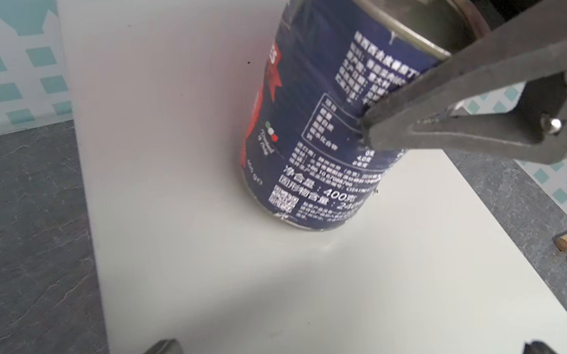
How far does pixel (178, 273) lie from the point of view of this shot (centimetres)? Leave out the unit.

16.6

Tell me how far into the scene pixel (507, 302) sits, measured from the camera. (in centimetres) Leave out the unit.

16.9

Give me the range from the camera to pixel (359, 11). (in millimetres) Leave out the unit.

97

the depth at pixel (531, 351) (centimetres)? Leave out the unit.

8.0

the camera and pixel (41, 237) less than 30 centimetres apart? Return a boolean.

False

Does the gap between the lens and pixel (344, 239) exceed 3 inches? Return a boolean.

True

